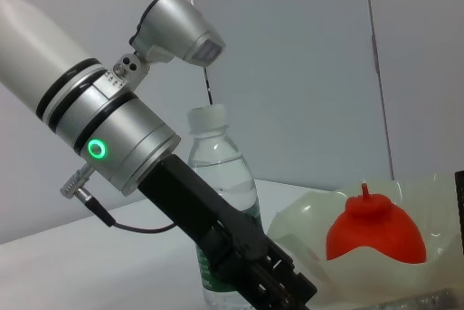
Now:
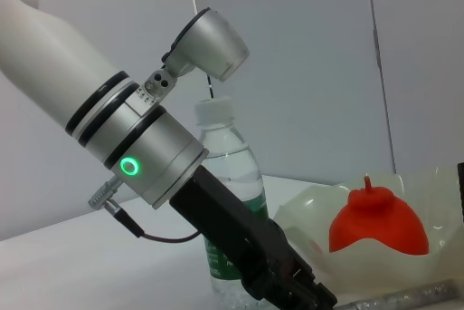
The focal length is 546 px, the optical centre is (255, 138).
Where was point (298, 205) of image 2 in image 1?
[294, 211]
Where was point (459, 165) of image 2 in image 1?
[457, 173]
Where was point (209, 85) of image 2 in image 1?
[207, 90]
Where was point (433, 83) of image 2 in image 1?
[432, 90]
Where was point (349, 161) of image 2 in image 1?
[347, 167]
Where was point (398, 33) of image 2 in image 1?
[396, 39]
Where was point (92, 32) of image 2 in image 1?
[91, 36]
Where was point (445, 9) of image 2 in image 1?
[443, 15]
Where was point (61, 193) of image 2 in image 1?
[59, 198]
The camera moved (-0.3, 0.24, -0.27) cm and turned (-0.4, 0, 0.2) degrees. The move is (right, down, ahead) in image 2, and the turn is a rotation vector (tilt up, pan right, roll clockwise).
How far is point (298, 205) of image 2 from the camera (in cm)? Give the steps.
In image 1: (294, 211)
Lens distortion: small
Corrected for the turn = (294, 211) rotated by (0.4, 0, -0.2) degrees = (294, 207)
Disparity in x = 294 - 298 = -4 px, too small to triangulate
Depth ≈ 55.9 cm
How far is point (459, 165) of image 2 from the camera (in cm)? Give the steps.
In image 1: (457, 173)
Lens distortion: small
Corrected for the turn = (457, 173) rotated by (0.4, 0, -0.2) degrees = (457, 168)
Disparity in y = 168 - 165 = 3 px, too small to triangulate
Depth ≈ 37.7 cm
